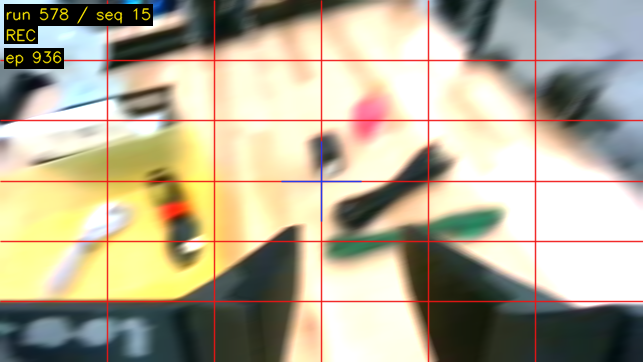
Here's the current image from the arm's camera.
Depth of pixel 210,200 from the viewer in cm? 34.0
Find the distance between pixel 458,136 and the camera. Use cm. 39.3
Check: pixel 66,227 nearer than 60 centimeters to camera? Yes.
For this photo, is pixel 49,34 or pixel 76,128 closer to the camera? pixel 76,128
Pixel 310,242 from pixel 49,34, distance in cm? 45.5
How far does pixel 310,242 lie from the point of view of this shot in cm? 32.2
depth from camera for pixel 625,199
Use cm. 31.0
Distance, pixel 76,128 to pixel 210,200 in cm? 16.0
